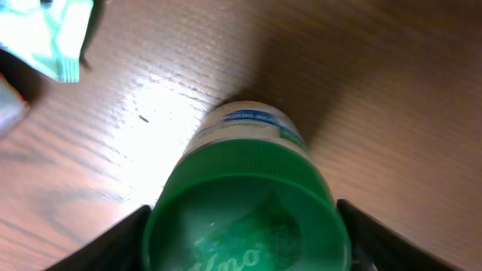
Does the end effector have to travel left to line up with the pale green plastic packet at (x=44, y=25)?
yes
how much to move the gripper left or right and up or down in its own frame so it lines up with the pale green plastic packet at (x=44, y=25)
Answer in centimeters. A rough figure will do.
It's 9cm to the left and 7cm up.
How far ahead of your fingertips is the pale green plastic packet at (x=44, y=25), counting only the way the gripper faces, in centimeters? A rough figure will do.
I'd say 5cm.
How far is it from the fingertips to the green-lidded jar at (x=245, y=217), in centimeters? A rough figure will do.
3cm in a straight line.
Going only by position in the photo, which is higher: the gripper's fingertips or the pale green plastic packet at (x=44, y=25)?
The pale green plastic packet at (x=44, y=25) is higher in the photo.
